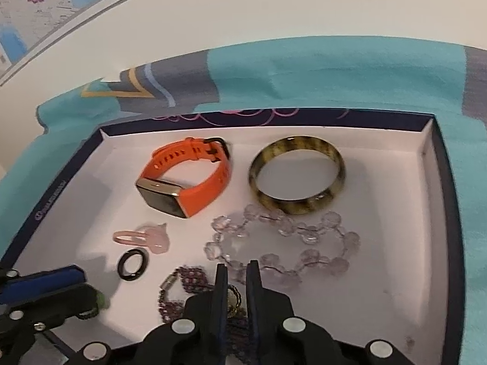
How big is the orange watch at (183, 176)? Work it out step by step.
Actual size ≈ 6.8 cm
Endpoints: (145, 201), (228, 148)
Size in pixels = √((228 − 145)² + (201 − 148)²) = 98 px
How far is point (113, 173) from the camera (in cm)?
24.6
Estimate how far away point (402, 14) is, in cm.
17.0
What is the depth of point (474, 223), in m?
0.11
